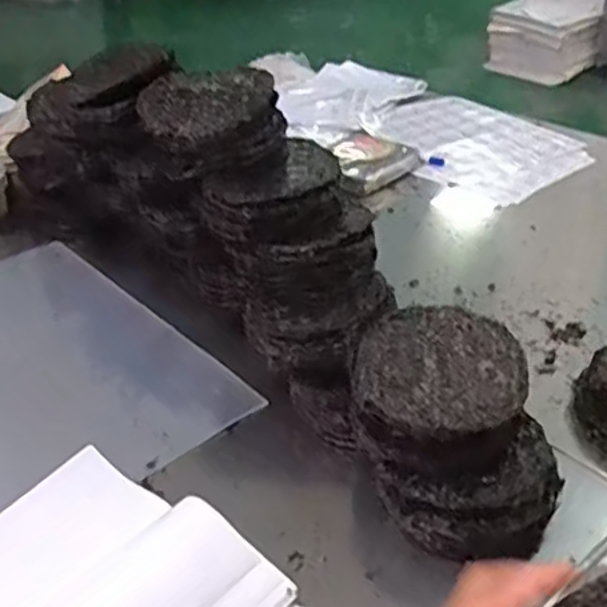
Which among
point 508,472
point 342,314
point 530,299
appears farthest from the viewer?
point 530,299

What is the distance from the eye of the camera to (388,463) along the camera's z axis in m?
0.893

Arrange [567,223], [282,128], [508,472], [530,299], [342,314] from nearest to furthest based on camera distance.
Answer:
1. [508,472]
2. [342,314]
3. [282,128]
4. [530,299]
5. [567,223]

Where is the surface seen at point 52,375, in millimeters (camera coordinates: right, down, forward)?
(-415, 119, 1288)

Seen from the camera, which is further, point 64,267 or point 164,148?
point 64,267

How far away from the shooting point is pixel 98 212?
142.5 centimetres

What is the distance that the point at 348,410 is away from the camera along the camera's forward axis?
100.5 cm

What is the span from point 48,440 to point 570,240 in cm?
98.1

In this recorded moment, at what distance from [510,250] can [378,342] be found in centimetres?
56.9

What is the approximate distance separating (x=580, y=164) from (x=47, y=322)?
3.767 feet

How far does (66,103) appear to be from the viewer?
1.324 m

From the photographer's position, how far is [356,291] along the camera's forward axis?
1.093m

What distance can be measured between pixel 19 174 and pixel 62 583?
968 mm

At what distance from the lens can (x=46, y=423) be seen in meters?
1.270

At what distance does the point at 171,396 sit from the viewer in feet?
4.273

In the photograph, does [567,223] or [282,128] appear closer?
[282,128]

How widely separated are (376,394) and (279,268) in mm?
268

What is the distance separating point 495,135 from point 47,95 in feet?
3.354

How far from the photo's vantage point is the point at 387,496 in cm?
90.7

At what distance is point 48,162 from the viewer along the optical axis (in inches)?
57.39

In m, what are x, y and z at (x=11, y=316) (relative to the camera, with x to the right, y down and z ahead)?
(-0.490, 0.022, 1.307)

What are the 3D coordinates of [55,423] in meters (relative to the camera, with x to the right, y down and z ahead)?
(-0.406, 0.196, 1.271)
